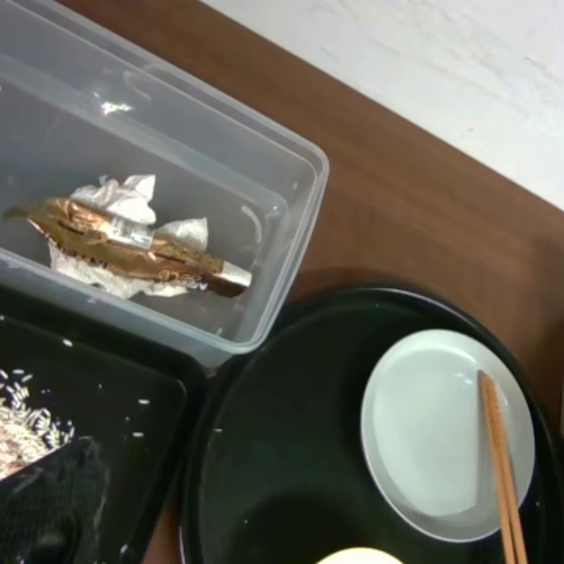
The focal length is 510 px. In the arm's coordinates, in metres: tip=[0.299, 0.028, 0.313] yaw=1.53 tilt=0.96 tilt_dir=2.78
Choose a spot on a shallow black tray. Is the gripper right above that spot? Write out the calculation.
Shallow black tray: at (285, 503)
Spot straight below the gripper: (168, 503)
Error right in the picture ≈ 0.091 m
Error up in the picture ≈ 0.002 m
Picture right, in the arm's axes = (cos(yaw), sin(yaw)) = (cos(1.53), sin(1.53)) = (0.041, 0.999)
Picture up, in the arm's axes = (-sin(yaw), cos(yaw)) = (-0.999, 0.041)
Move = error right · picture right + error up · picture up = 0.091 · (0.041, 0.999) + 0.002 · (-0.999, 0.041) = (0.002, 0.091) m
Goal = tip + move = (0.299, 0.028) + (0.002, 0.091) = (0.301, 0.119) m
Distance to move = √(0.002² + 0.091²) = 0.091 m
Lined up (within 0.02 m)? 0.091 ≥ 0.02, so no
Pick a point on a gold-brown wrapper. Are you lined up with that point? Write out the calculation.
Gold-brown wrapper: at (94, 235)
Spot straight below the gripper: (168, 503)
Error right in the picture ≈ -0.083 m
Error up in the picture ≈ 0.175 m
Picture right, in the arm's axes = (cos(yaw), sin(yaw)) = (cos(1.53), sin(1.53)) = (0.041, 0.999)
Picture up, in the arm's axes = (-sin(yaw), cos(yaw)) = (-0.999, 0.041)
Move = error right · picture right + error up · picture up = -0.083 · (0.041, 0.999) + 0.175 · (-0.999, 0.041) = (-0.178, -0.076) m
Goal = tip + move = (0.299, 0.028) + (-0.178, -0.076) = (0.121, -0.048) m
Distance to move = √((-0.178)² + (-0.076)²) = 0.194 m
Lined up (within 0.02 m)? 0.194 ≥ 0.02, so no
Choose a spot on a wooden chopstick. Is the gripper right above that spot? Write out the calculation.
Wooden chopstick: at (494, 415)
Spot straight below the gripper: (168, 503)
Error right in the picture ≈ 0.291 m
Error up in the picture ≈ 0.084 m
Picture right, in the arm's axes = (cos(yaw), sin(yaw)) = (cos(1.53), sin(1.53)) = (0.041, 0.999)
Picture up, in the arm's axes = (-sin(yaw), cos(yaw)) = (-0.999, 0.041)
Move = error right · picture right + error up · picture up = 0.291 · (0.041, 0.999) + 0.084 · (-0.999, 0.041) = (-0.072, 0.294) m
Goal = tip + move = (0.299, 0.028) + (-0.072, 0.294) = (0.227, 0.322) m
Distance to move = √((-0.072)² + 0.294²) = 0.303 m
Lined up (within 0.02 m)? 0.303 ≥ 0.02, so no
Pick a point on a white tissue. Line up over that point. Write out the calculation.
White tissue: at (118, 198)
Spot straight below the gripper: (168, 503)
Error right in the picture ≈ -0.074 m
Error up in the picture ≈ 0.209 m
Picture right, in the arm's axes = (cos(yaw), sin(yaw)) = (cos(1.53), sin(1.53)) = (0.041, 0.999)
Picture up, in the arm's axes = (-sin(yaw), cos(yaw)) = (-0.999, 0.041)
Move = error right · picture right + error up · picture up = -0.074 · (0.041, 0.999) + 0.209 · (-0.999, 0.041) = (-0.212, -0.065) m
Goal = tip + move = (0.299, 0.028) + (-0.212, -0.065) = (0.087, -0.037) m
Distance to move = √((-0.212)² + (-0.065)²) = 0.222 m
Already lined up (within 0.02 m)? 0.222 ≥ 0.02, so no
